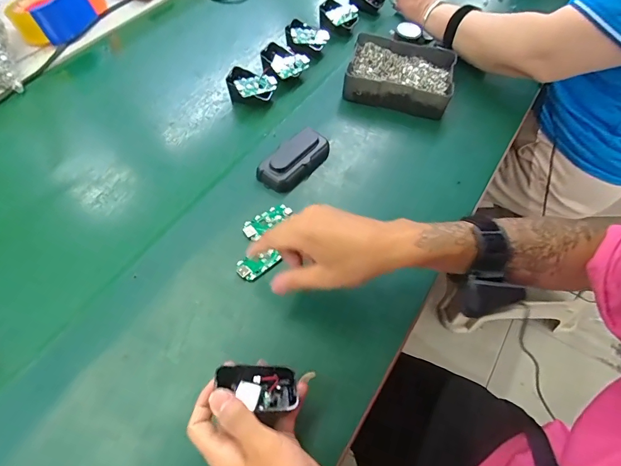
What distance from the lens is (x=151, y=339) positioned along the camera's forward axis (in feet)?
1.28

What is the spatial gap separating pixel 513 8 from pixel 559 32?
0.35 metres

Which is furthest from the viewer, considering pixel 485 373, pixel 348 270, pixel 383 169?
pixel 485 373

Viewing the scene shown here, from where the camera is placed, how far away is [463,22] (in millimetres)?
593

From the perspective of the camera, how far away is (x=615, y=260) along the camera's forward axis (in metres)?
0.34

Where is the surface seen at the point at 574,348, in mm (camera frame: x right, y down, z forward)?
(782, 343, 1132)

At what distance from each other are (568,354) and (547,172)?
28.01 inches

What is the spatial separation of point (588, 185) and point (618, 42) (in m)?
0.27

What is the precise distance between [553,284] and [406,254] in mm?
167

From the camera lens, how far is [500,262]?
0.37 meters

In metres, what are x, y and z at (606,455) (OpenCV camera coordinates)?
(0.276, 0.208, 0.357)

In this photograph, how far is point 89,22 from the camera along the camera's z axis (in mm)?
701

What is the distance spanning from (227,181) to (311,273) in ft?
0.77

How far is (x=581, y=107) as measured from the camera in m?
0.64

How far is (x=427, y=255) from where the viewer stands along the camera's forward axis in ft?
1.13

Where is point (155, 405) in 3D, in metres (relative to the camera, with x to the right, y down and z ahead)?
(-0.146, 0.163, 0.360)

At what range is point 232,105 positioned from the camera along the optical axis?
59.7 cm

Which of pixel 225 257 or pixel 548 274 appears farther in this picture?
pixel 225 257

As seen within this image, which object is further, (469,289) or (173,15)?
(173,15)

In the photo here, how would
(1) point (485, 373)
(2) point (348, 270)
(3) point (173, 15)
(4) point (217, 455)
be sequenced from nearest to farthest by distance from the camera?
1. (4) point (217, 455)
2. (2) point (348, 270)
3. (3) point (173, 15)
4. (1) point (485, 373)

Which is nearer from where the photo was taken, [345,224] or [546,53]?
[345,224]

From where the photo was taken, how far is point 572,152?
0.68m

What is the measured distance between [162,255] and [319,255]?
0.731ft
